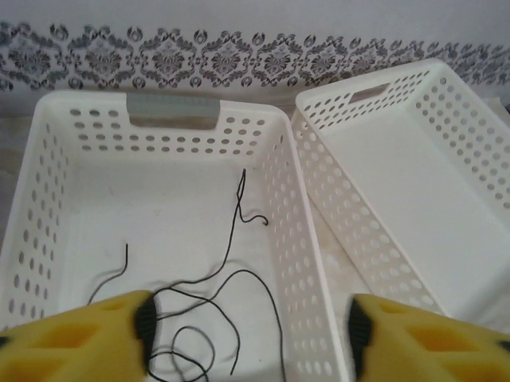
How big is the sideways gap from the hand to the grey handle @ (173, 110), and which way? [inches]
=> Something like 2.7 inches left.
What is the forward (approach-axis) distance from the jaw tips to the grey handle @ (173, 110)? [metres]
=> 0.208 metres or so.
